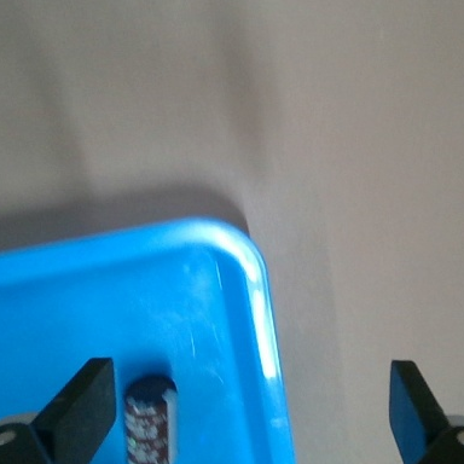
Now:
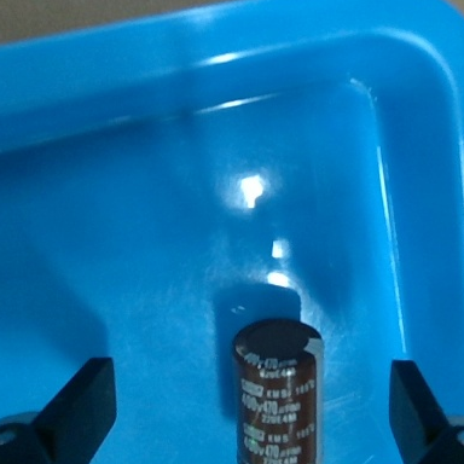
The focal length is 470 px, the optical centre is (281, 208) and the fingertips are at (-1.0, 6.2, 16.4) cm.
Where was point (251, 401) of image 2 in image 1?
[130, 425]
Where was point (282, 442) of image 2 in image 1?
[146, 449]
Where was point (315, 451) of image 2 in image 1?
[168, 455]
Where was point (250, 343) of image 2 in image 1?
[133, 391]
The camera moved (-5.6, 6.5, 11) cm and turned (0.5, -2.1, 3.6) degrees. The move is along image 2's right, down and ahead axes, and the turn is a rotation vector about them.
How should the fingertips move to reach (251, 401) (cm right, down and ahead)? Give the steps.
In image 1: (130, 425)
Lens distortion: small
With the camera's turn undone = (130, 425) rotated by (-0.5, 2.1, -3.6) degrees = (162, 436)
Shift in x = 162 − 251 = -89 px
Pixels from centre = 162 − 281 = -119 px
Depth = (focal length × move right − pixels from centre × move ahead) / shift = (470 × (-5.6) − (-119) × 11) / (-89) = (-2632 − (-1309)) / (-89) = -1323 / (-89) = 14.9 cm
Right of the camera = (x − centre x) × depth / focal length = (251 − 281) × 14.9 / 470 = -1.0 cm
Down from the camera = (y − centre y) × depth / focal length = (401 − 208) × 14.9 / 470 = 6.1 cm
Offset = (right, down, depth) − fingertips = (-1.0, 6.1, 14.9) − (-1.0, 6.2, 16.4) = (0.0, -0.1, -1.5) cm
Between the fingers? yes
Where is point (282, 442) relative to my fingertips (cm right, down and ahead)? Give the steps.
In image 1: (146, 449)
Lens distortion: small
With the camera's turn undone = (146, 449) rotated by (-0.5, 2.1, -3.6) degrees = (179, 459)
Shift in x = 179 − 282 = -103 px
Pixels from centre = 179 − 281 = -102 px
Depth = (focal length × move right − pixels from centre × move ahead) / shift = (470 × (-5.6) − (-102) × 11) / (-103) = (-2632 − (-1122)) / (-103) = -1510 / (-103) = 14.7 cm
Right of the camera = (x − centre x) × depth / focal length = (282 − 281) × 14.7 / 470 = 0.0 cm
Down from the camera = (y − centre y) × depth / focal length = (442 − 208) × 14.7 / 470 = 7.3 cm
Offset = (right, down, depth) − fingertips = (0.0, 7.3, 14.7) − (-1.0, 6.2, 16.4) = (1.0, 1.1, -1.7) cm
Between the fingers? maybe
